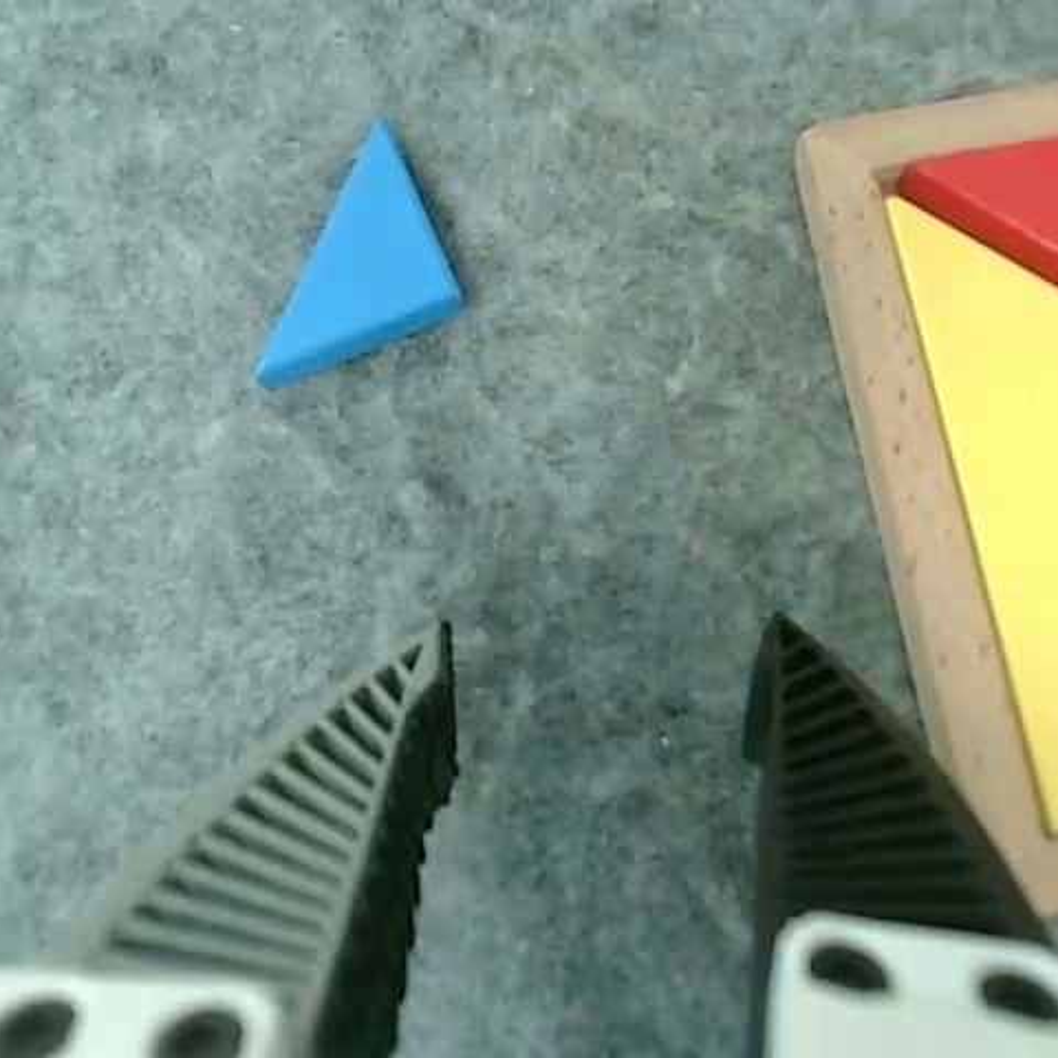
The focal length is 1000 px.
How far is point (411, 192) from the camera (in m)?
0.154
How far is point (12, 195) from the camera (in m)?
0.164
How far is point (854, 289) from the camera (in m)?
0.146
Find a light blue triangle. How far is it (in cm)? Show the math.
Location: (364, 270)
Edge pixels: (313, 249), (453, 315)
Apparent size = √((453 - 313)² + (315 - 249)²) = 155 px
True size ≈ 2.4 cm
Depth = focal length · true size / apparent size = 1000 · 2.4 / 155 = 15.5 cm
